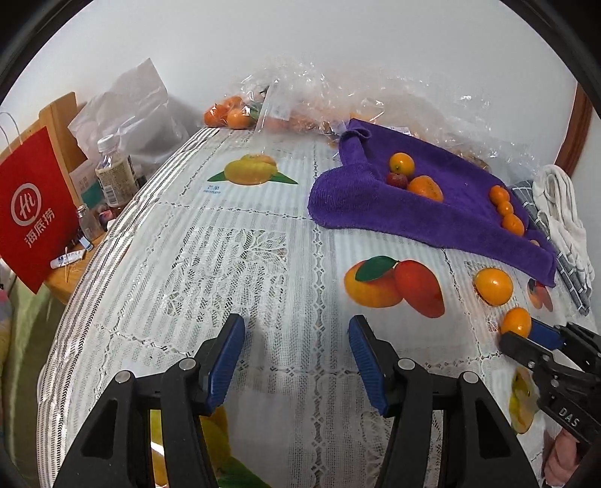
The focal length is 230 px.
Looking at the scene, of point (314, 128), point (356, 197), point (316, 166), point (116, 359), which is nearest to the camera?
point (116, 359)

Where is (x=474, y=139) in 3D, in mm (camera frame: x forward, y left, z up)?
(300, -343, 234)

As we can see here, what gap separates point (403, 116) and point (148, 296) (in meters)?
0.430

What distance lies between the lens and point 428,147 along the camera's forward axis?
298mm

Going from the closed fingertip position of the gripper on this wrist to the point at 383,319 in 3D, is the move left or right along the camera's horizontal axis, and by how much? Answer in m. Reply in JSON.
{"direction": "right", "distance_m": 0.055}

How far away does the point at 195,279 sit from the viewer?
0.447ft

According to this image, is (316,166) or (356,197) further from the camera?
(316,166)

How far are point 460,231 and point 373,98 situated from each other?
278mm

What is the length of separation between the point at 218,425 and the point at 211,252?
11.0cm

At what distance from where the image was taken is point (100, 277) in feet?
0.404

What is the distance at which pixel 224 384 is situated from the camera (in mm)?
76

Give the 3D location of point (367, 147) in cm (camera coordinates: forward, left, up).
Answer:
(29.8, -10.3, 16.6)

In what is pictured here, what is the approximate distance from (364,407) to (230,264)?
0.118m

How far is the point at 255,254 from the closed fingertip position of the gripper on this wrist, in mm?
54

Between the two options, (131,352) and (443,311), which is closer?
(131,352)

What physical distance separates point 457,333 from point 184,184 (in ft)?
0.889

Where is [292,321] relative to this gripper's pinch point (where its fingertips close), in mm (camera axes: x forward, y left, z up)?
(-3, 2, 0)

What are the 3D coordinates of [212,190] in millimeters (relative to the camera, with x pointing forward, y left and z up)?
(197, 78, 65)

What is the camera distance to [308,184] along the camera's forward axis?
8.64 inches

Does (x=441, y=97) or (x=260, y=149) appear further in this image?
(x=441, y=97)

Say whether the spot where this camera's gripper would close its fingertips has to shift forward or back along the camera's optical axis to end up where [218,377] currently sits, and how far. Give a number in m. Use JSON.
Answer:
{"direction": "back", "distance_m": 0.058}

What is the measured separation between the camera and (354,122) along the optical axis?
0.913 ft

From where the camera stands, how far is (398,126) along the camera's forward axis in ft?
1.029

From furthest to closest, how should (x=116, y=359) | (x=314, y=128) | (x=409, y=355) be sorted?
1. (x=314, y=128)
2. (x=409, y=355)
3. (x=116, y=359)

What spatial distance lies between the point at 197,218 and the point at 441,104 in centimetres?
46.1

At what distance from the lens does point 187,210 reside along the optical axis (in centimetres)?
17.7

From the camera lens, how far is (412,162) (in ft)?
0.774
